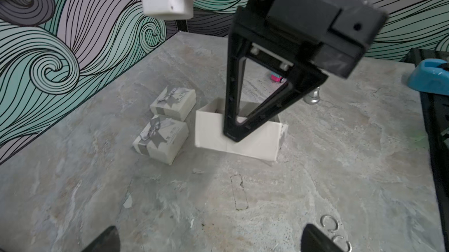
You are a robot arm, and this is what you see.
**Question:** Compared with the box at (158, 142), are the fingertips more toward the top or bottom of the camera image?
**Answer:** Bottom.

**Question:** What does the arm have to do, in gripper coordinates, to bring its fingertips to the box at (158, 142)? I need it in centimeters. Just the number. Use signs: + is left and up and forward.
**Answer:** [9.2, -10.7, 23.4]

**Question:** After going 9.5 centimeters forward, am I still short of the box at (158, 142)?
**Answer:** Yes.

